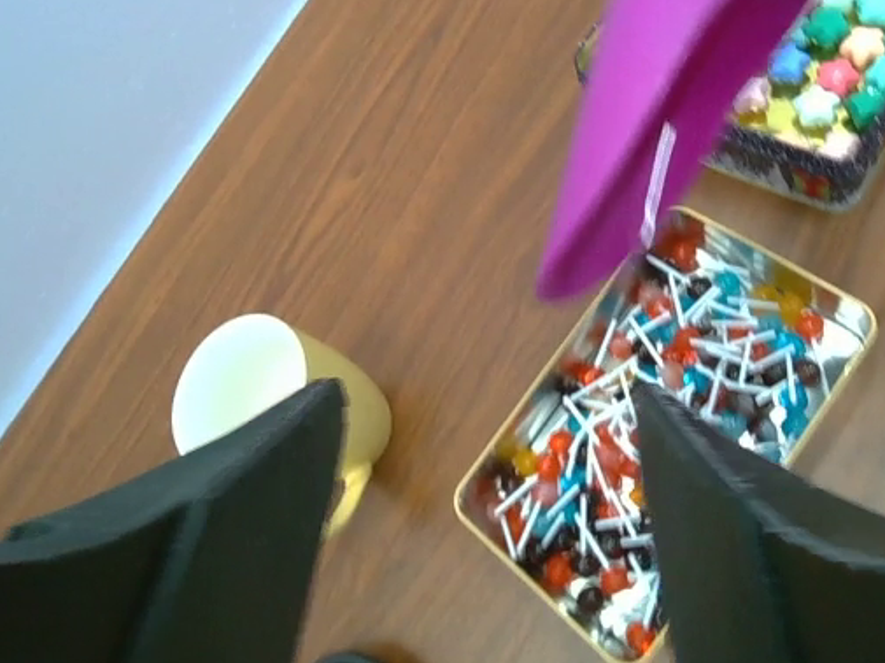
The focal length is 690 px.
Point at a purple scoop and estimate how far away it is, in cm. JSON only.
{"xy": [700, 13], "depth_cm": 17.4}
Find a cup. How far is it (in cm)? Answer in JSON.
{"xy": [253, 360], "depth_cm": 35.2}
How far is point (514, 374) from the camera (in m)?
0.399
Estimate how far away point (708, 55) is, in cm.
19.4
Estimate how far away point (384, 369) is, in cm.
43.0
